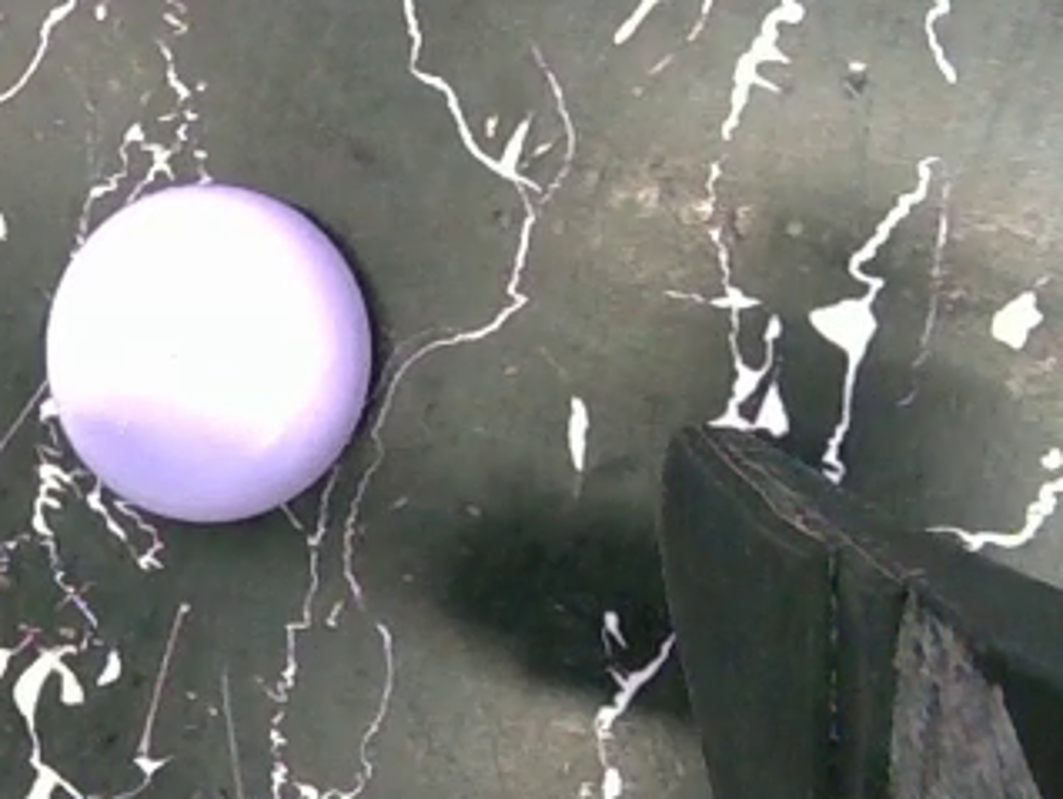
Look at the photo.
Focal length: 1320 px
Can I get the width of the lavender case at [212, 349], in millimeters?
It's about 49 millimeters across.
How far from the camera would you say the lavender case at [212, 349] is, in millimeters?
Somewhere near 186 millimeters.
